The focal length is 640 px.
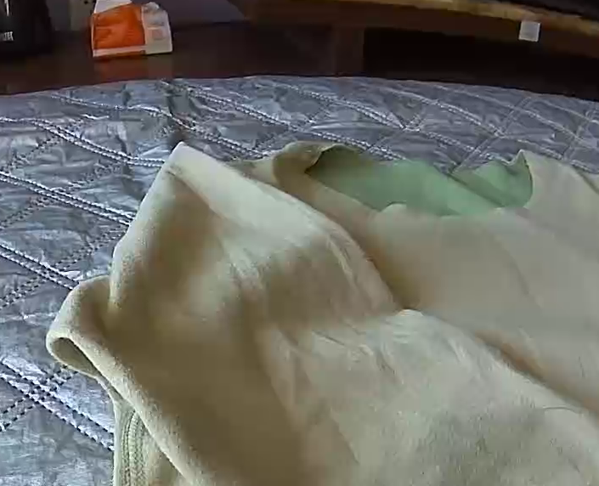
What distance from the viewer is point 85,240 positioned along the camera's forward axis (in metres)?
0.27

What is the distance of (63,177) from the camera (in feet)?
1.06

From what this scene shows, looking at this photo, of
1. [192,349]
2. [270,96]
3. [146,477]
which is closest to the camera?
[146,477]

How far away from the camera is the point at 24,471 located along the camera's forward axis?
16.2 centimetres

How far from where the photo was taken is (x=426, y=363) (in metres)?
0.20

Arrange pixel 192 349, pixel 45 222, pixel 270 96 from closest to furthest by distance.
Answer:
pixel 192 349 < pixel 45 222 < pixel 270 96

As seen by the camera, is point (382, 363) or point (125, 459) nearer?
point (125, 459)

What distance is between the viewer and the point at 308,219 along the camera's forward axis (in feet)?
0.81

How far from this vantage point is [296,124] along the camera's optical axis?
1.313 ft

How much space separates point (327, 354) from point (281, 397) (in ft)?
0.08

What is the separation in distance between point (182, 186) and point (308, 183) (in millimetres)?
75

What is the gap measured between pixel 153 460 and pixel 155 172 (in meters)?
0.20

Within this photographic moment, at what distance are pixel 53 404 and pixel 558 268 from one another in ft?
0.73

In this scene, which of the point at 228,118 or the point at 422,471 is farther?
the point at 228,118

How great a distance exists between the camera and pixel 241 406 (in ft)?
0.57

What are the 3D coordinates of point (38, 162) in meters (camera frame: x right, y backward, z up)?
(-0.144, -0.336, 0.050)

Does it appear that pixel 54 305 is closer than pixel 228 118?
Yes

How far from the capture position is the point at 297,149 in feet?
1.09

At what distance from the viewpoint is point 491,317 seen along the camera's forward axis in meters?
0.24

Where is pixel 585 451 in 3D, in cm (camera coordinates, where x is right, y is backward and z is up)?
(9.3, -17.8, -5.9)

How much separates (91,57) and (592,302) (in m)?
0.92

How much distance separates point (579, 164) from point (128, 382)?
0.36 meters

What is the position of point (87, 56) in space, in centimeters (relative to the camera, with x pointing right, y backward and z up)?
(-33.6, -99.0, 32.4)
